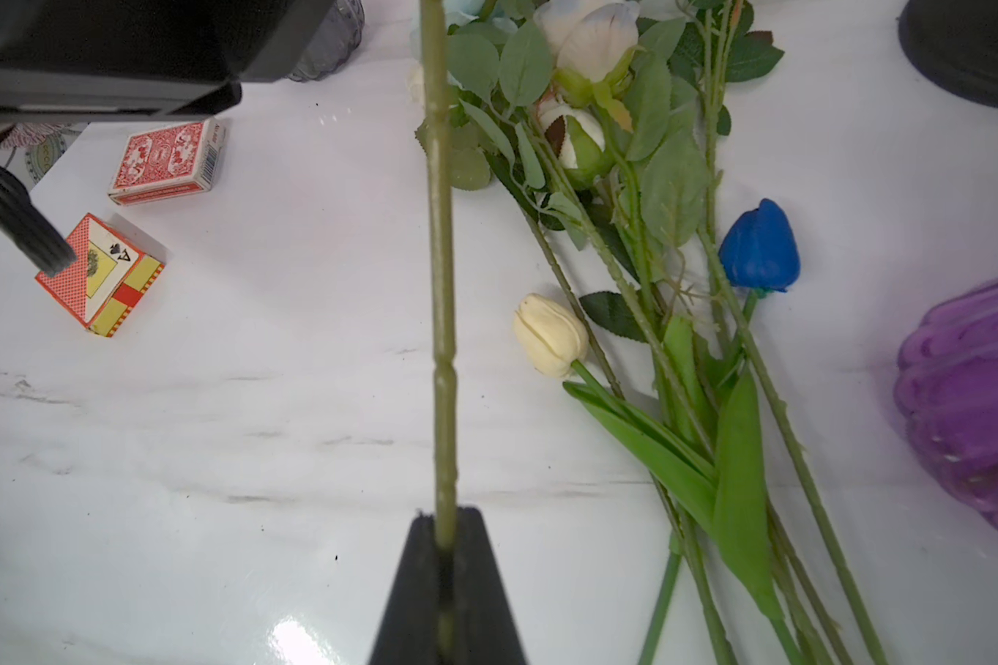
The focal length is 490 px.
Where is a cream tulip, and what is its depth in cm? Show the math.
Location: (547, 337)
Edge pixels: (518, 308), (578, 361)
Apparent span = sqrt((578 - 518)^2 + (361 - 308)^2) = 80 px
Actual span: about 4.1 cm
Distance = focal length * actual span / apparent span = 490 * 4.1 / 80 = 25.1 cm
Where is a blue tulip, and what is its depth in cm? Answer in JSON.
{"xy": [759, 246], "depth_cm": 24.6}
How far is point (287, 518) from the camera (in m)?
0.29
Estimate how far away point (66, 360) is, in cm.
38.8
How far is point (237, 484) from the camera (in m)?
0.31
